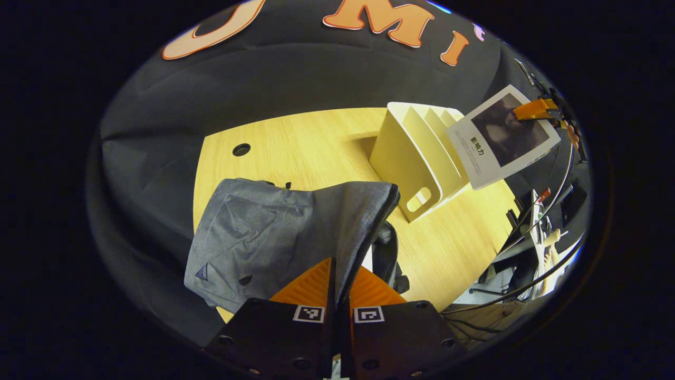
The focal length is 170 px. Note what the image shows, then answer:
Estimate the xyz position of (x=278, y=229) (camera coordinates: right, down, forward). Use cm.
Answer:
(-9.9, 7.0, 27.4)

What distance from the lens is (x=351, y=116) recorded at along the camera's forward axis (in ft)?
1.861

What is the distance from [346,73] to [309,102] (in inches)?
6.88

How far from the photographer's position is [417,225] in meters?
0.358

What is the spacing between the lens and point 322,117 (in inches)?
21.18

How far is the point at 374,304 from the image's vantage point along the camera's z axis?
0.074 m

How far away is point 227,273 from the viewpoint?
0.208 meters

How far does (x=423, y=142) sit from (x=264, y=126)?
474 millimetres

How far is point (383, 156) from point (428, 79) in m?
0.518

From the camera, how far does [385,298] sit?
3.08 inches

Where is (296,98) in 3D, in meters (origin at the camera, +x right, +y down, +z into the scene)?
(-0.128, -0.355, 0.460)

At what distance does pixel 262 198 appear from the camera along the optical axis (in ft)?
0.993

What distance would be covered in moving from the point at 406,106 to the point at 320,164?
26.9 centimetres

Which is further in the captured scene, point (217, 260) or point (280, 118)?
point (280, 118)

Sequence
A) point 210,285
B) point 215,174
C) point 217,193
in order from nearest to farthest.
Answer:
point 210,285
point 217,193
point 215,174

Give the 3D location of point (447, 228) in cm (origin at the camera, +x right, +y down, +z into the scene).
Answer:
(29.3, 10.1, 36.3)

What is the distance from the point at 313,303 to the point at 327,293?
1.3 cm

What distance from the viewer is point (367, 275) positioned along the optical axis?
10.8cm

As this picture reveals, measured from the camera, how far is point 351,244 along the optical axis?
0.377ft

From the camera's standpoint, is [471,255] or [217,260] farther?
[471,255]

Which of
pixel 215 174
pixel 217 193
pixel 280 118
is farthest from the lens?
pixel 280 118

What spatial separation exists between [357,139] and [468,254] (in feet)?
1.670

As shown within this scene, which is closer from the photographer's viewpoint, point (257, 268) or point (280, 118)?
point (257, 268)
